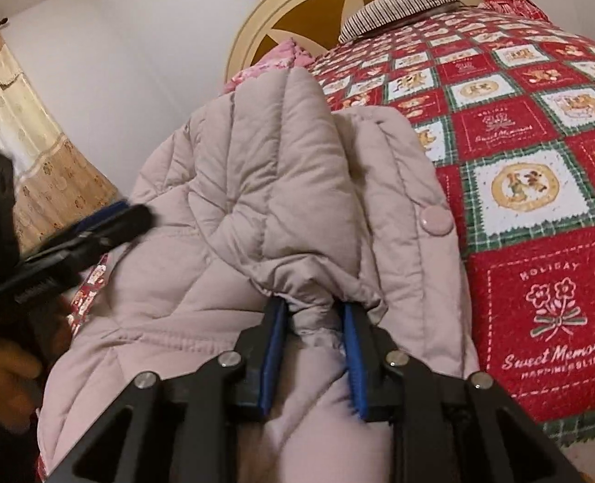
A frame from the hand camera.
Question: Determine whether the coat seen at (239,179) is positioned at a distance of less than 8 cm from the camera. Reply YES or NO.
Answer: NO

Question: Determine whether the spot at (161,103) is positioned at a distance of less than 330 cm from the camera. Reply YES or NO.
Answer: YES

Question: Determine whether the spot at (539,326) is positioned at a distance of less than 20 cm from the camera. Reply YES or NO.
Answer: YES

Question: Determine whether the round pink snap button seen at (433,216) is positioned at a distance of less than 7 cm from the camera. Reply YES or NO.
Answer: NO

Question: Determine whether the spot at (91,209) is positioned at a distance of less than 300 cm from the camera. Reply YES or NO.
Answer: YES

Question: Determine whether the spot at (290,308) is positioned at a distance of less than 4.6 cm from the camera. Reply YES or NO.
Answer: NO

